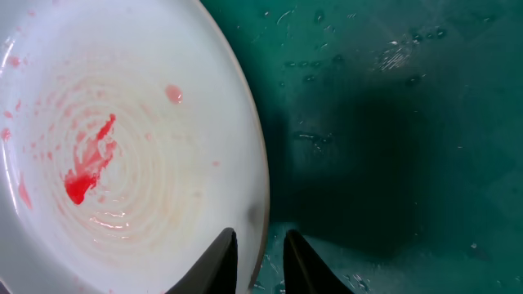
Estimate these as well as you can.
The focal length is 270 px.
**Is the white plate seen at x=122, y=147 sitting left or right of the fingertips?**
left

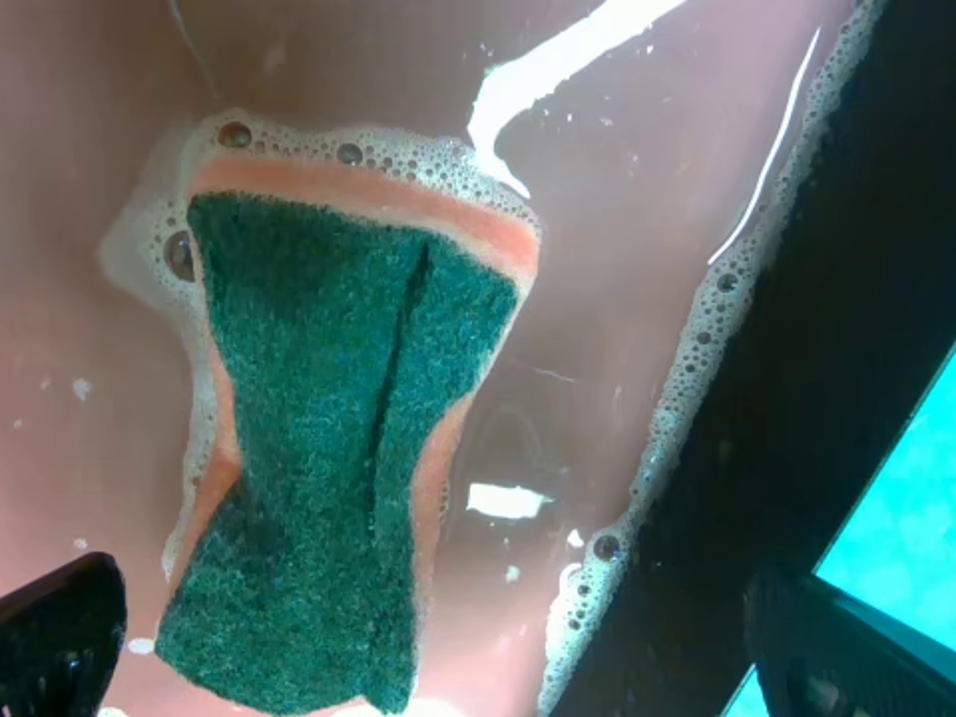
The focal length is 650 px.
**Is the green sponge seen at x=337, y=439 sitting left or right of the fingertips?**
left

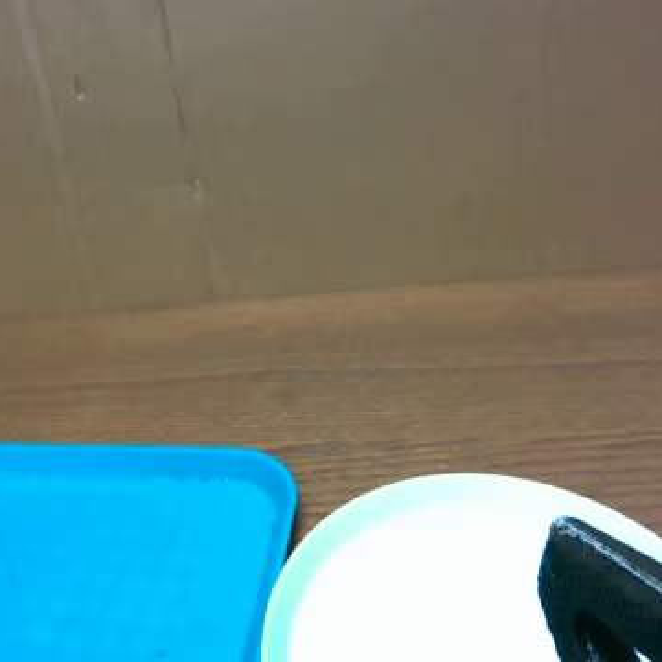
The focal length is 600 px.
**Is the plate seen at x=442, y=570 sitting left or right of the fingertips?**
right

